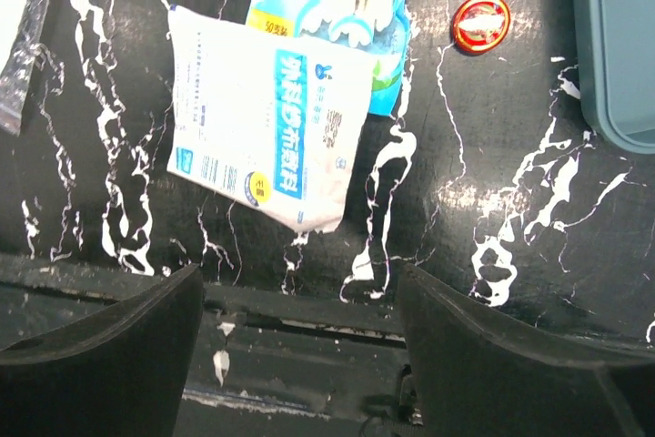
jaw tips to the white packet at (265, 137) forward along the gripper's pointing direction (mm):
84
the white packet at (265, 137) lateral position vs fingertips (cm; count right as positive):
-1.7
